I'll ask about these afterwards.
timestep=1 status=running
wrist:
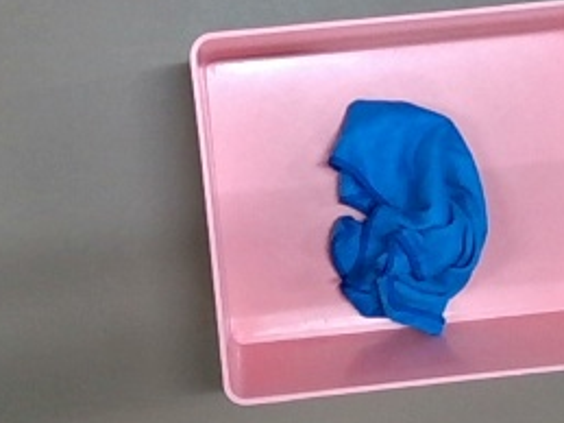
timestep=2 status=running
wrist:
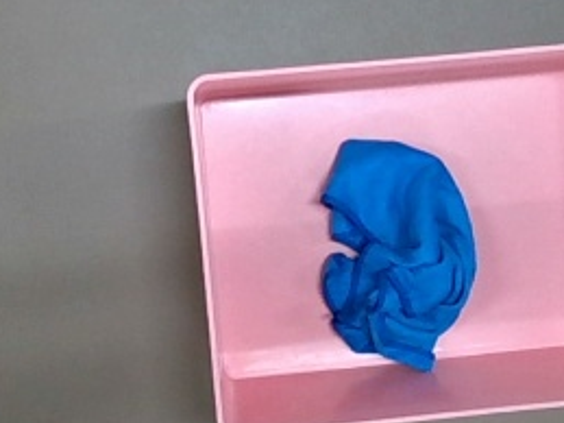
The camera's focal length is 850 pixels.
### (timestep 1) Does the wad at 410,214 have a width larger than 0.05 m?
Yep.

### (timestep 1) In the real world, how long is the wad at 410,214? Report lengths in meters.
0.166 m.

